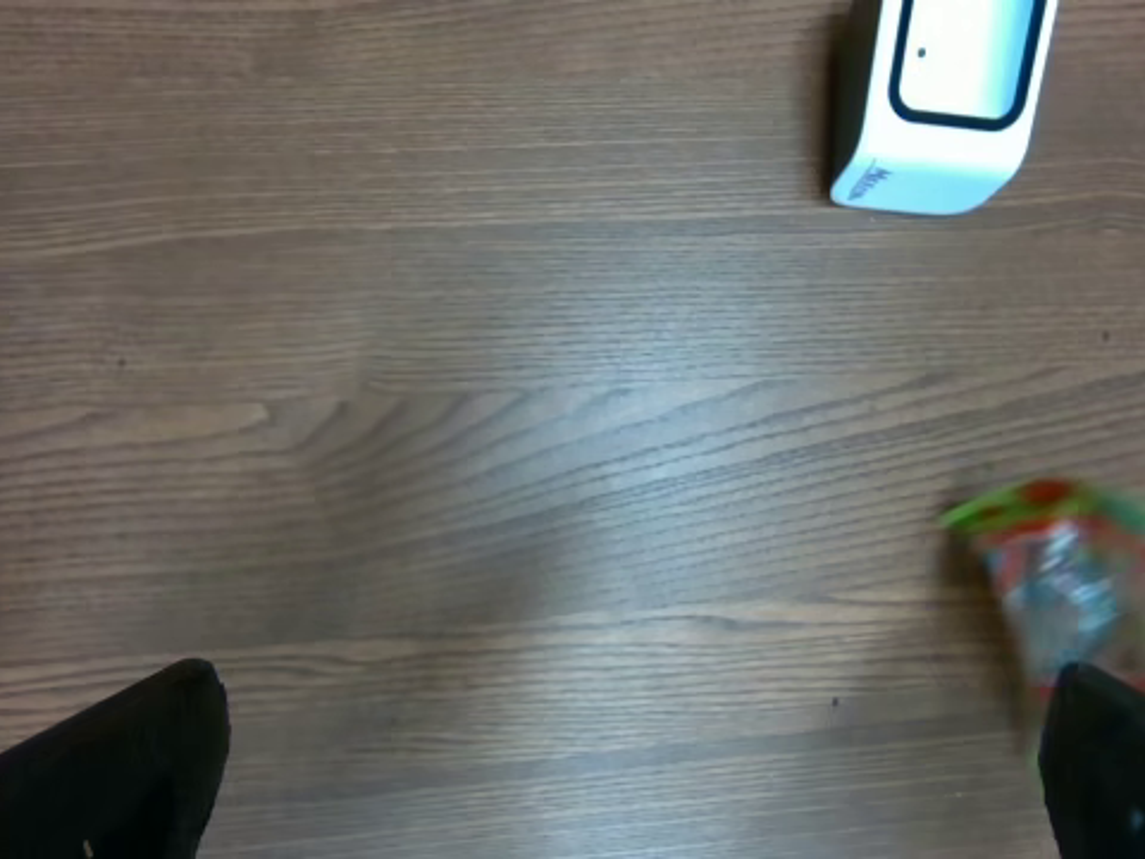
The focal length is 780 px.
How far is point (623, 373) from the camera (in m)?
0.421
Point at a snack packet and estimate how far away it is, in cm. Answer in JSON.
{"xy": [1110, 583], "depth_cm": 35.1}
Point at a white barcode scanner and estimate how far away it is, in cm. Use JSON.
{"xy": [941, 63], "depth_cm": 37.6}
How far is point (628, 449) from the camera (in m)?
0.419
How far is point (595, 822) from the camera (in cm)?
40.5
